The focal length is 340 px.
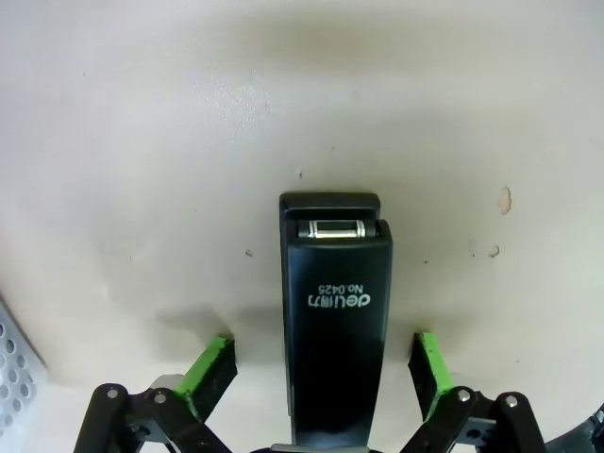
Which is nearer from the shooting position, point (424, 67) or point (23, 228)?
point (424, 67)

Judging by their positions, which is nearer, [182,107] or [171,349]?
[182,107]

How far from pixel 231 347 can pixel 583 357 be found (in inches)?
7.54

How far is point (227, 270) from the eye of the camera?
0.121 m

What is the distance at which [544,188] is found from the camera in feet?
0.331

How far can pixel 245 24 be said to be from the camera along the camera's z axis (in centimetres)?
8.7

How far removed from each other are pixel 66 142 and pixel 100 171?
0.019m

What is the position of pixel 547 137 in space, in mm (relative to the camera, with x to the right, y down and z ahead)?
(87, -35, 93)

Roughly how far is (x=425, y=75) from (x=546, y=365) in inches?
6.20

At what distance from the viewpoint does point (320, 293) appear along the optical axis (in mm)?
99

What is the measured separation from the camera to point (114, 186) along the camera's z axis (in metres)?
0.108

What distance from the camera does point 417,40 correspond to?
0.086 m

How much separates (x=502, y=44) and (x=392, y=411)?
16.6 centimetres

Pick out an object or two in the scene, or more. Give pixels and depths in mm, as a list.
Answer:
- stapler (335, 321): 102 mm
- basket (14, 350): 132 mm

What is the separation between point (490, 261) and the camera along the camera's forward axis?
0.115 metres

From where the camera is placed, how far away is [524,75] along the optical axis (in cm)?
8.6

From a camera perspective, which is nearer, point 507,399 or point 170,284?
point 507,399

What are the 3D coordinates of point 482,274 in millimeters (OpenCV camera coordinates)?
(71, 14, 117)
